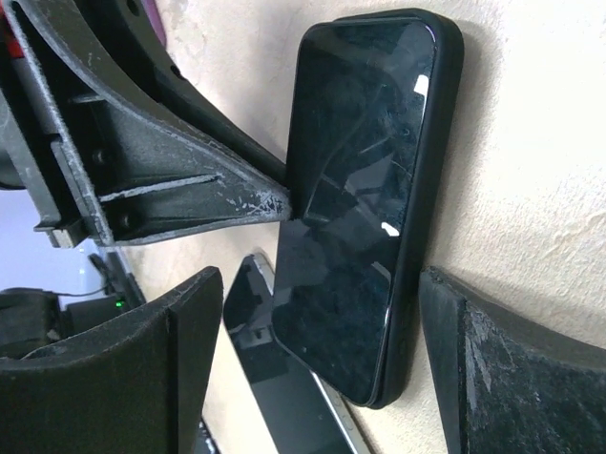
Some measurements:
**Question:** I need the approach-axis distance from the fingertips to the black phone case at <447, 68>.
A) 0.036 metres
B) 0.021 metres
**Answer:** A)

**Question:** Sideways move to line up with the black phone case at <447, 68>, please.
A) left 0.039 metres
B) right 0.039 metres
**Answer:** B)

